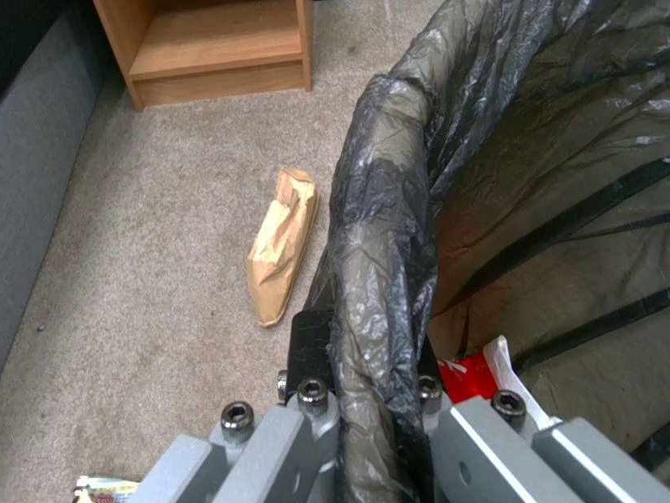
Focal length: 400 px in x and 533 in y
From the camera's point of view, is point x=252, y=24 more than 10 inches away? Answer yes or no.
yes
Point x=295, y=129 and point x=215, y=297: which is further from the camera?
point x=295, y=129
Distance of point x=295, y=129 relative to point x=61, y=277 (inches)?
18.0 inches
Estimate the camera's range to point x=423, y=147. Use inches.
5.8 inches
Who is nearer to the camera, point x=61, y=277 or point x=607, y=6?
point x=607, y=6
